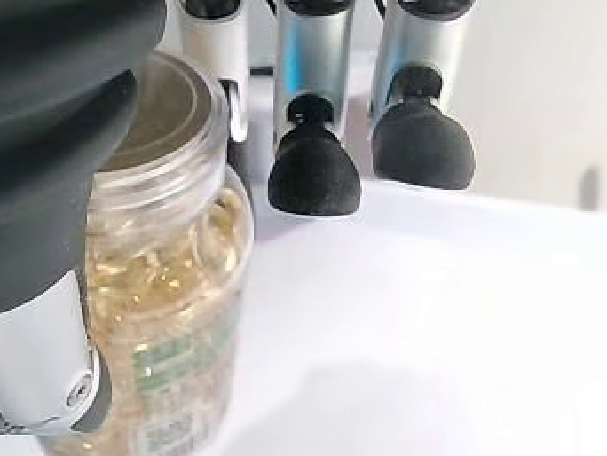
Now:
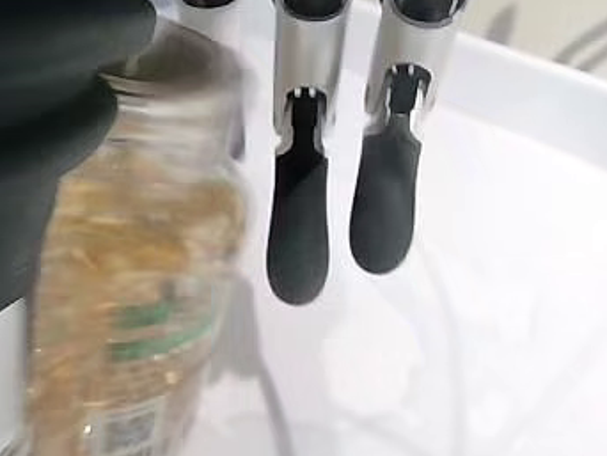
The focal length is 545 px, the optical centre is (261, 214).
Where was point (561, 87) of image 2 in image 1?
out of view
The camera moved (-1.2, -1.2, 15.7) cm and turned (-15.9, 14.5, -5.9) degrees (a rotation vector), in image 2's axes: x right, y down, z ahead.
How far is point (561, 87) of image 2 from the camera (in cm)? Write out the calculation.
Match in image 1: out of view, so can't triangulate
Estimated depth ≈ 38.3 cm
